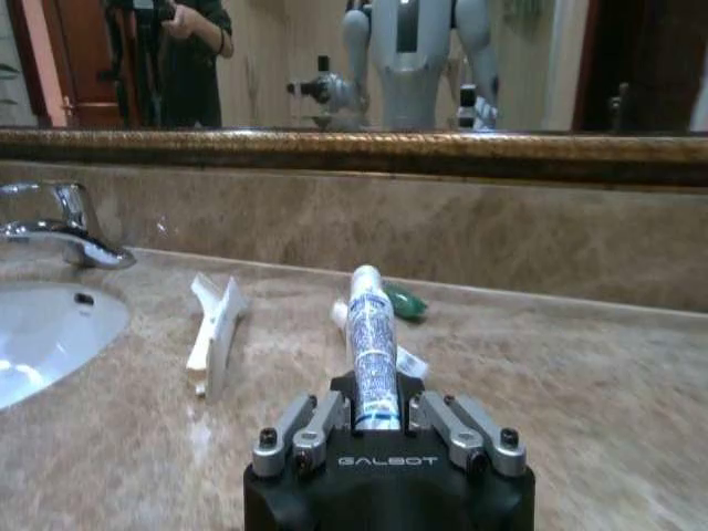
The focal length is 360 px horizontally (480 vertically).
Input: Locate a blue-and-white tube with one point. Return JSON.
Output: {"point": [370, 342]}
